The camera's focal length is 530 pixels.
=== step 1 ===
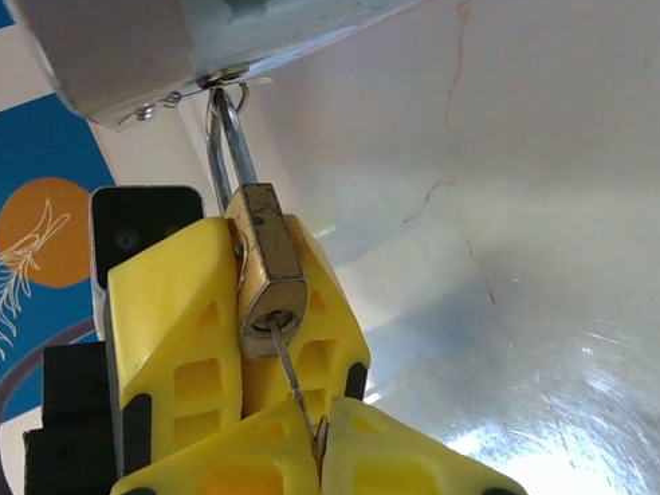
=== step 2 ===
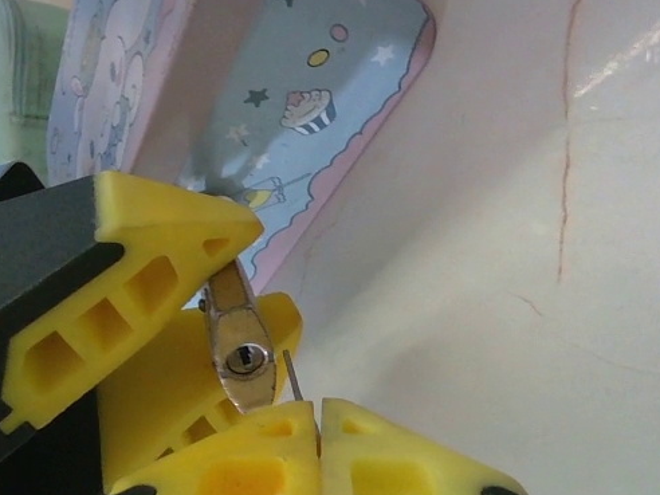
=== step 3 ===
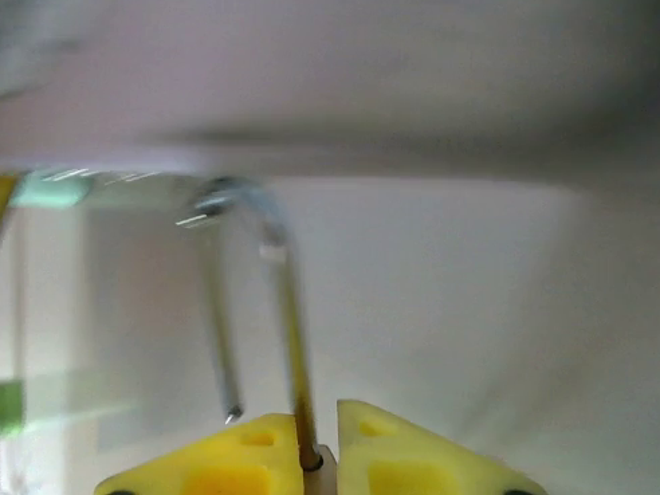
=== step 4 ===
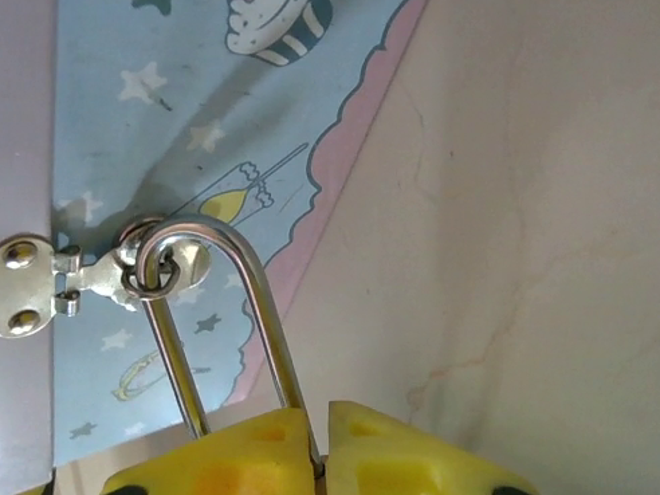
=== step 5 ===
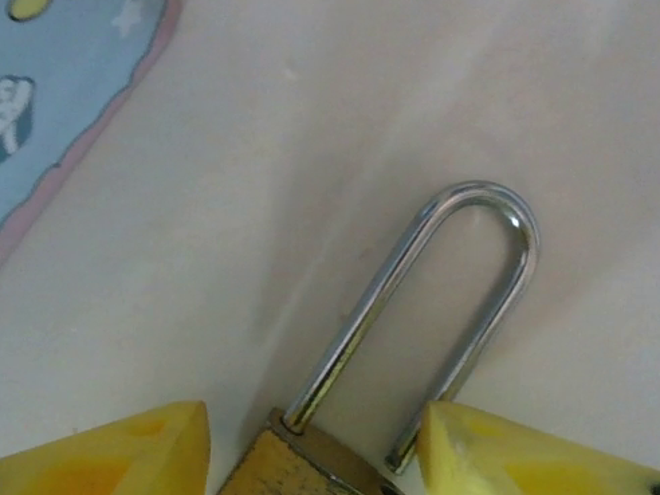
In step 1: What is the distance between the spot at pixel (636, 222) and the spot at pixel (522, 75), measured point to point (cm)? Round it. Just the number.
3

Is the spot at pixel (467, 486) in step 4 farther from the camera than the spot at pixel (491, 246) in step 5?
nope

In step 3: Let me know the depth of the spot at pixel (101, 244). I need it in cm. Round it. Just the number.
28

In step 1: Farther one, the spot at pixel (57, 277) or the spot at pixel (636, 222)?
spot at pixel (57, 277)

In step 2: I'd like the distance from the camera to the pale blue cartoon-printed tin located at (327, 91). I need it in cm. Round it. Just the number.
15

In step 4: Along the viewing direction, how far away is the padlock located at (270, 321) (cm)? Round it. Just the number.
9

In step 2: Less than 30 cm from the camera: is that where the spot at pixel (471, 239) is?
yep

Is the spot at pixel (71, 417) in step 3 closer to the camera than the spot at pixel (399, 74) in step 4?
nope

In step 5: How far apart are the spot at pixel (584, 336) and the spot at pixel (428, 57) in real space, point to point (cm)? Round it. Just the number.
6

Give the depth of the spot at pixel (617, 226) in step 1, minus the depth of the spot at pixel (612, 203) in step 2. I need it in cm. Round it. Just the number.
-2

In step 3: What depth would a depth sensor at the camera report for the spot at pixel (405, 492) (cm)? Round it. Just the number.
7

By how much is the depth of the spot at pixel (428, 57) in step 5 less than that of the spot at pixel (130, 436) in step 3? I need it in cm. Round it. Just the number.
15

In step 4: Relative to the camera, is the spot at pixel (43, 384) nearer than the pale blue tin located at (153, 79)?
nope

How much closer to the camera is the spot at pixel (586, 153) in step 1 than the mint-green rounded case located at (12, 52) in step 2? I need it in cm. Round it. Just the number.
22

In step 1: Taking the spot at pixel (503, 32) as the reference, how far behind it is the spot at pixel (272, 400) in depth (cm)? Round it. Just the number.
2

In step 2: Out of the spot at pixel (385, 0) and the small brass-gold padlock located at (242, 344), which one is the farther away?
spot at pixel (385, 0)

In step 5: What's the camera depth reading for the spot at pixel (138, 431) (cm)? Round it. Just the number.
8

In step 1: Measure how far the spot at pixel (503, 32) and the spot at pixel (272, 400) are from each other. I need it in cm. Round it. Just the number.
9

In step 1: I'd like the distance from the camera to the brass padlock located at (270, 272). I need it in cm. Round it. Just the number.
10

